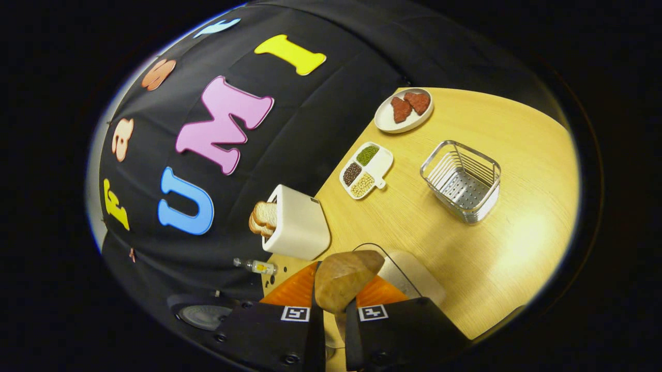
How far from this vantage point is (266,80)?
470 mm

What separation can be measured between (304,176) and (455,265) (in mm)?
629

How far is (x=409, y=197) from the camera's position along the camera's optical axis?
0.320m

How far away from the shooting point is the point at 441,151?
11.39 inches

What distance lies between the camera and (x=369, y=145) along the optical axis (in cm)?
49.2

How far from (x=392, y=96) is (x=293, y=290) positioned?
24.36 inches

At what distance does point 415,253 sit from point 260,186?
0.603 m

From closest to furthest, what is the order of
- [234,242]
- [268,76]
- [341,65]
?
[268,76]
[341,65]
[234,242]

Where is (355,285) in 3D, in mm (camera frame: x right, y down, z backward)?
(13, 60, -76)

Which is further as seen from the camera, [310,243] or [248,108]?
[248,108]

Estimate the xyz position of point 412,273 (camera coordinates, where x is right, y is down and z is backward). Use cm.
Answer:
(13.7, 16.0, -22.6)

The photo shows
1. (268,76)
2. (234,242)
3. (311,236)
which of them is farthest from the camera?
(234,242)

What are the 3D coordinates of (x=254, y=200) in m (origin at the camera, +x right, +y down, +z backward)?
(-0.328, 0.048, -0.644)

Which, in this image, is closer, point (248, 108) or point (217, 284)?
point (248, 108)

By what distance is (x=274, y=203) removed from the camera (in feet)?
1.541

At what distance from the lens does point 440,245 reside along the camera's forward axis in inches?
8.76

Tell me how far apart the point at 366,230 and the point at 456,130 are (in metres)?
0.337

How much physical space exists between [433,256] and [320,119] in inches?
25.24

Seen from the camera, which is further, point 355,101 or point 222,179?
point 355,101

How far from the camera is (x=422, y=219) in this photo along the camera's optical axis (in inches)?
10.79

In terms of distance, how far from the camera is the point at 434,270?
0.678 feet

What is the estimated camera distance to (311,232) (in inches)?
16.20

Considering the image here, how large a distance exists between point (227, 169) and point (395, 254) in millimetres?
642
